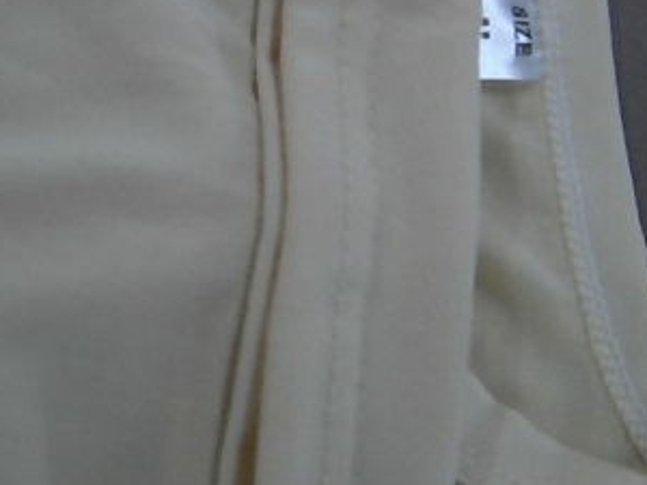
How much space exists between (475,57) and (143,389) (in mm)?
87

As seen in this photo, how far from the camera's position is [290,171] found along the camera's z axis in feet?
0.551

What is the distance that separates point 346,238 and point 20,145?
0.185 ft

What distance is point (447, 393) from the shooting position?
0.175 meters

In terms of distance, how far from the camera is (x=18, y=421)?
0.487 ft

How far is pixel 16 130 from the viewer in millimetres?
153

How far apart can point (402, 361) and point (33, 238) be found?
6.5 centimetres

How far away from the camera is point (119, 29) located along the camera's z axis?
6.35 inches

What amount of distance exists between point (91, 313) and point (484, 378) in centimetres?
7.1

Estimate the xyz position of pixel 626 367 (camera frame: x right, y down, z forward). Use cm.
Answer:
(5.4, 2.2, 18.9)

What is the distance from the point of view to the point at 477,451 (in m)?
0.179

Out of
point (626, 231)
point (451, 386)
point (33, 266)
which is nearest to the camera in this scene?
point (33, 266)

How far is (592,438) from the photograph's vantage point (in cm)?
18.5

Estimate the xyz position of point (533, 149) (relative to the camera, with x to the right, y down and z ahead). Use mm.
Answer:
(39, -18, 194)

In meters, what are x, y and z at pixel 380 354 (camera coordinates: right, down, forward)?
(0.009, 0.019, 0.170)

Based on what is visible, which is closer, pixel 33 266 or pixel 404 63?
pixel 33 266

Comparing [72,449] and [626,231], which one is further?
[626,231]

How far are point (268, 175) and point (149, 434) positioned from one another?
4.6 centimetres

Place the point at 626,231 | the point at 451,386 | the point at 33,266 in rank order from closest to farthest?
the point at 33,266 → the point at 451,386 → the point at 626,231

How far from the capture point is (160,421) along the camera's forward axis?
0.157m

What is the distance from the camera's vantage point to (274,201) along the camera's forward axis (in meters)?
0.166

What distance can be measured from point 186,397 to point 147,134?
43 millimetres
